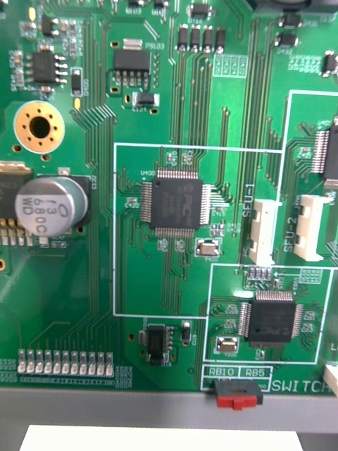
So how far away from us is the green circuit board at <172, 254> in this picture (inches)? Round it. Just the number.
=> 2
